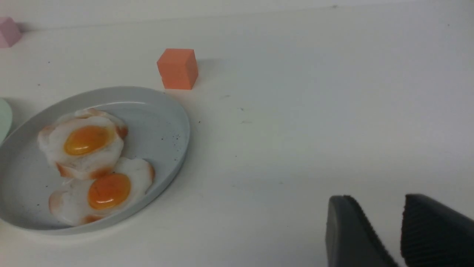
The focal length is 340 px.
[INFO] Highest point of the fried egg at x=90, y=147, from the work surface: 2.4 cm
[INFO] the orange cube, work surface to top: 3.6 cm
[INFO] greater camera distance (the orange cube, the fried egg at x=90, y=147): The orange cube
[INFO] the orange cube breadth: 4.7 cm
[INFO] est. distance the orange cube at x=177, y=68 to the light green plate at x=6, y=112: 20.2 cm
